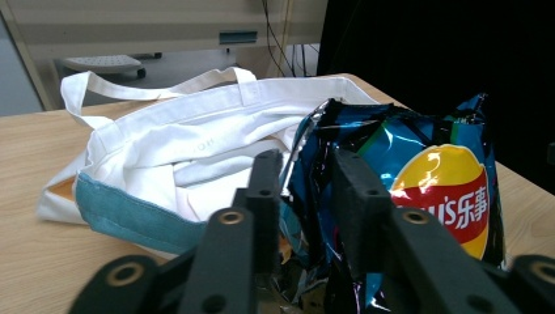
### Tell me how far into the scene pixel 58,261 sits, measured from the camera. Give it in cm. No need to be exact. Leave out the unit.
24

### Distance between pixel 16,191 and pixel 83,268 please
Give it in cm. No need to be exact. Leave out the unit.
13

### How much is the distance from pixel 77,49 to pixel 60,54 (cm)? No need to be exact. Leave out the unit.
7

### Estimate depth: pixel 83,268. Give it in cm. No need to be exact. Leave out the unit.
24

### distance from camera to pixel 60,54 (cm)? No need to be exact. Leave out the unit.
116

